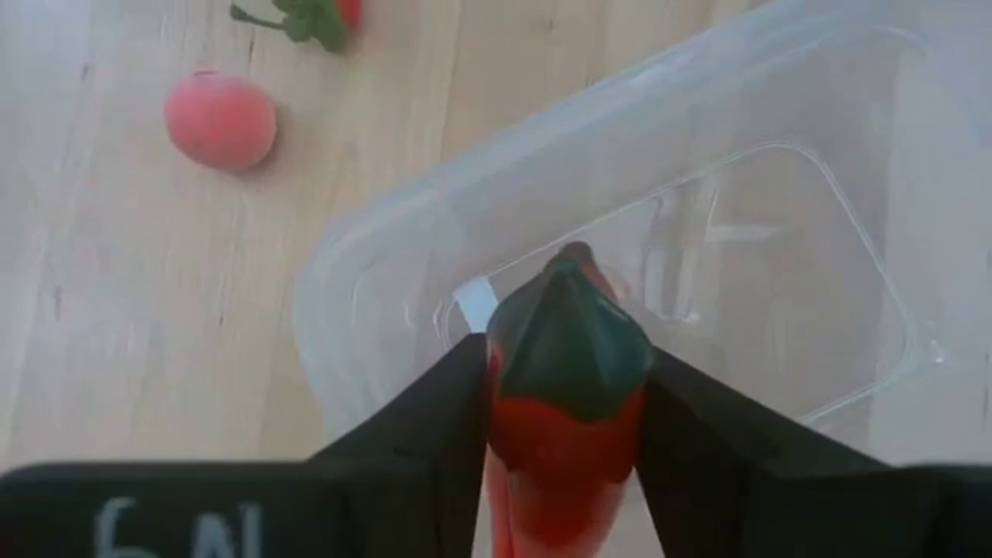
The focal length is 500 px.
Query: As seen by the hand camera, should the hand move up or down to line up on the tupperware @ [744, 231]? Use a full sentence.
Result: The gripper, to aim squarely at the tupperware @ [744, 231], must move in the image up.
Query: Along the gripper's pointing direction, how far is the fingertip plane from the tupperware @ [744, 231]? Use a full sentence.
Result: Projected onto the approach axis, the distance from the fingertips to the tupperware @ [744, 231] comes to 5.7 centimetres.
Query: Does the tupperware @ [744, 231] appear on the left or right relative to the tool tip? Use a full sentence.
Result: To bring the tool in line with the tupperware @ [744, 231], nudge it right.
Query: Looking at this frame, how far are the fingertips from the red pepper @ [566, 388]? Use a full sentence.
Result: The distance from the fingertips to the red pepper @ [566, 388] is 3.0 centimetres.
